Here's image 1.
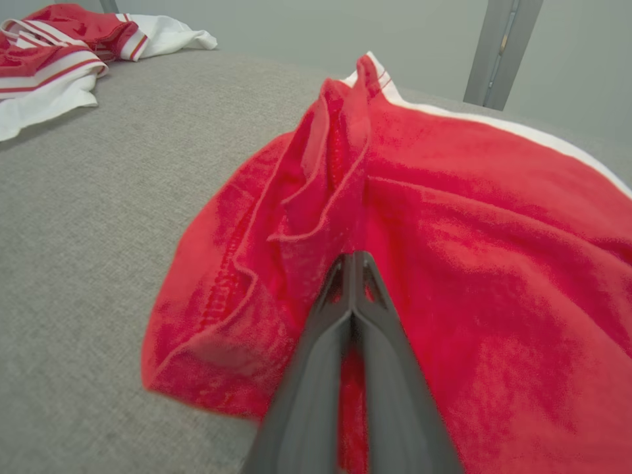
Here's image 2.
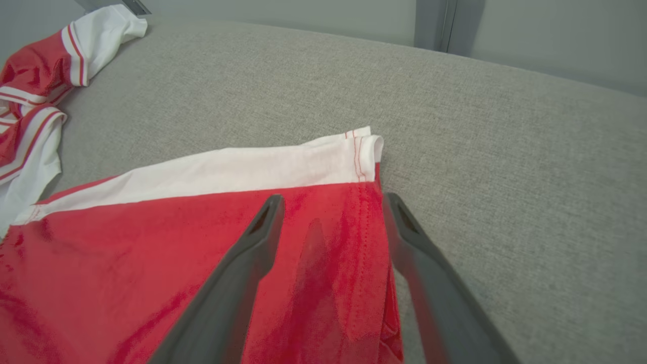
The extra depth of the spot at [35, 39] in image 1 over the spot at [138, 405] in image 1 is 18cm.
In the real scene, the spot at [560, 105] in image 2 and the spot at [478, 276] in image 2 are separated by 15cm, point to point.
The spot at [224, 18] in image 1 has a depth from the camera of 75cm.
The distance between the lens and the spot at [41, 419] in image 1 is 12cm.
